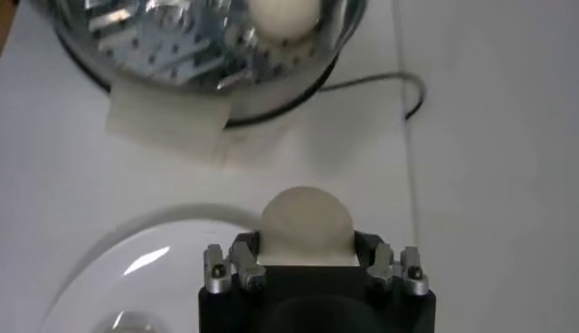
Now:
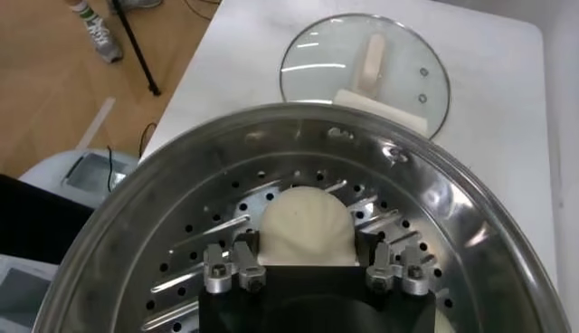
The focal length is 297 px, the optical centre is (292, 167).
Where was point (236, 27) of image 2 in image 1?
out of view
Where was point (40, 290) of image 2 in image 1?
out of view
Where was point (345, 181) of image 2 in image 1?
out of view
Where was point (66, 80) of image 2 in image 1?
out of view
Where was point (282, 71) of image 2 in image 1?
out of view
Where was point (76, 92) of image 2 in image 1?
out of view
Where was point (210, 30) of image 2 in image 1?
out of view
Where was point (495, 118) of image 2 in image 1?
out of view
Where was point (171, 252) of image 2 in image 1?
out of view
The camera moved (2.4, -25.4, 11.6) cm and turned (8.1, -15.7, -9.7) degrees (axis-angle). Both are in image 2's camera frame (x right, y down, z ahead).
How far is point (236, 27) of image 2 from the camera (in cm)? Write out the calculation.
Same point in image 1: out of view, so can't triangulate
Depth by eye ≈ 53.2 cm
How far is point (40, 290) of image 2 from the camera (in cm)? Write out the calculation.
Same point in image 1: out of view, so can't triangulate
Depth by eye ≈ 80.8 cm
